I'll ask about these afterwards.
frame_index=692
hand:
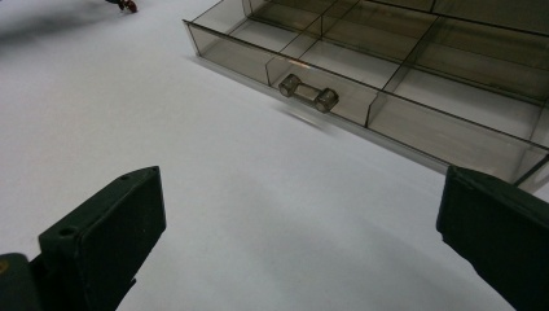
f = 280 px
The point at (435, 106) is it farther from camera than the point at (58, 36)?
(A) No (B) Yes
A
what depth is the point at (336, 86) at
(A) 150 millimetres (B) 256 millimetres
A
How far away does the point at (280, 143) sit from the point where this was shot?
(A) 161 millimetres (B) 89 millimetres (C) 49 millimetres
A
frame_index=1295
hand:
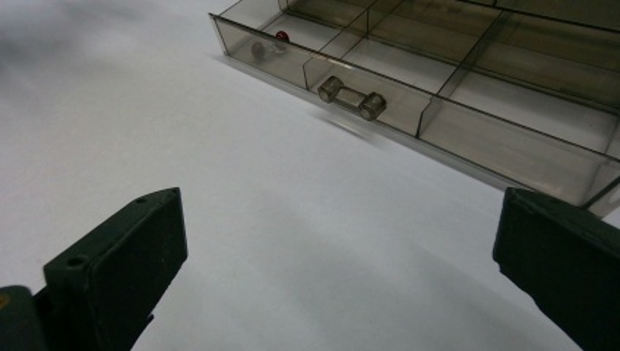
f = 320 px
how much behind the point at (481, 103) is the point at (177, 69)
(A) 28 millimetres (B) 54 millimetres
B
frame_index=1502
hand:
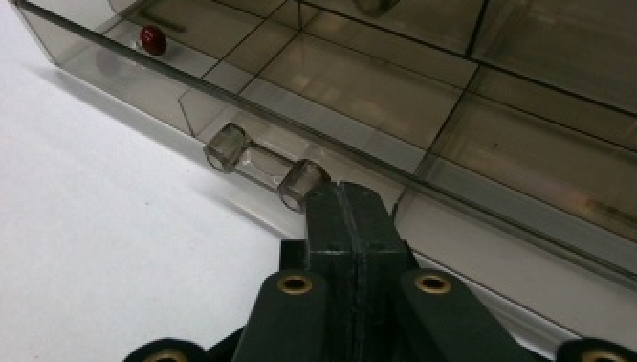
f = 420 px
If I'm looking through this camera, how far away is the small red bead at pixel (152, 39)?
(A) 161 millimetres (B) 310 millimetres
A
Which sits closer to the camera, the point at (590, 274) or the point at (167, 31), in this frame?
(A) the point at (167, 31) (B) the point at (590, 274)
B
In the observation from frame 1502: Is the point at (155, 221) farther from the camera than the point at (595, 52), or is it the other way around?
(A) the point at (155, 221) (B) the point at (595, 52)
A
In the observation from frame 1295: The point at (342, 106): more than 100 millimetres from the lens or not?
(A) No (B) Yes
B
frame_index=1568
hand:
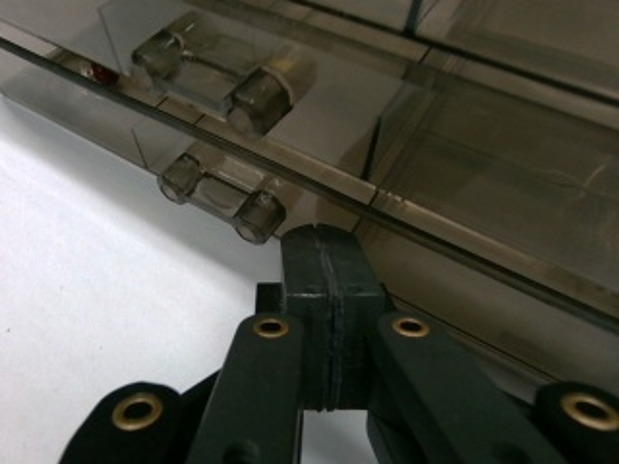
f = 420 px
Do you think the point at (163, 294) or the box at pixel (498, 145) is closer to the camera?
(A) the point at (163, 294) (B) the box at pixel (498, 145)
B
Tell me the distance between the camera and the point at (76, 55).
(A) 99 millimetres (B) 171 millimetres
A
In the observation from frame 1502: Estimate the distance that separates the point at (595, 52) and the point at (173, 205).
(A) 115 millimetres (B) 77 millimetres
A
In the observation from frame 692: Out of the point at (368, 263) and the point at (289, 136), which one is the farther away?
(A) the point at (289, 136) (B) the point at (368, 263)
A
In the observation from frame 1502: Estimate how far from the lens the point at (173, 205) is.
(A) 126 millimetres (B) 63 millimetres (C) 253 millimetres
A
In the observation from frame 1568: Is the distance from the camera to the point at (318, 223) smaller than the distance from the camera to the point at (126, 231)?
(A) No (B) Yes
B
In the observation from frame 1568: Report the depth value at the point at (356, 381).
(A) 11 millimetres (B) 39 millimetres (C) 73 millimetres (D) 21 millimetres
C
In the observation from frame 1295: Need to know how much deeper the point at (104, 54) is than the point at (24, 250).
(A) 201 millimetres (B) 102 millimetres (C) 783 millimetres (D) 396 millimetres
B
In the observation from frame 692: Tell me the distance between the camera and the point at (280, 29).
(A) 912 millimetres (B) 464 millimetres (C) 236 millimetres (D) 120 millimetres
C
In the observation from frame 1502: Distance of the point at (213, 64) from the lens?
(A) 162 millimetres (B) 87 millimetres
A
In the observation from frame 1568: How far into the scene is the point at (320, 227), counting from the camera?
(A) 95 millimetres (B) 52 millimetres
A
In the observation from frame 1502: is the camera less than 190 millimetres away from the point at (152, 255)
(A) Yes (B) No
A
